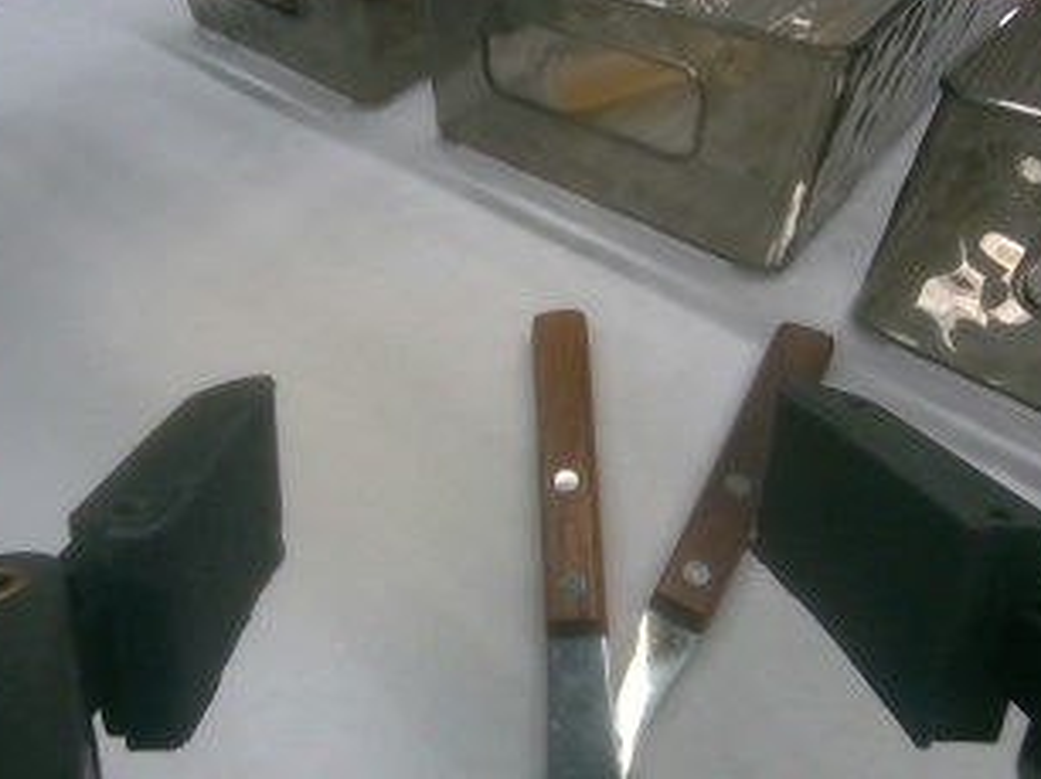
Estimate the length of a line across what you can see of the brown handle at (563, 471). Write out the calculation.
True size: about 1.4 cm
Edges: (538, 473), (592, 470)
Apparent size = sqrt((592 - 538)^2 + (473 - 470)^2) = 54 px
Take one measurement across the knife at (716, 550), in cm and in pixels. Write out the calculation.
True size: about 1.3 cm
Edges: (683, 535), (735, 559)
Apparent size = sqrt((735 - 683)^2 + (559 - 535)^2) = 57 px
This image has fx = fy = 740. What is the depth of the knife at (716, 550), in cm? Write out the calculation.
Depth = focal length * true size / apparent size = 740 * 1.3 / 57 = 16.9 cm
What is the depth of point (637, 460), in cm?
19.9
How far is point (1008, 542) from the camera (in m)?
0.063
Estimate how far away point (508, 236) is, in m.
0.263
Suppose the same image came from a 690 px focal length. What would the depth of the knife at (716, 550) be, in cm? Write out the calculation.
Depth = focal length * true size / apparent size = 690 * 1.3 / 57 = 15.7 cm
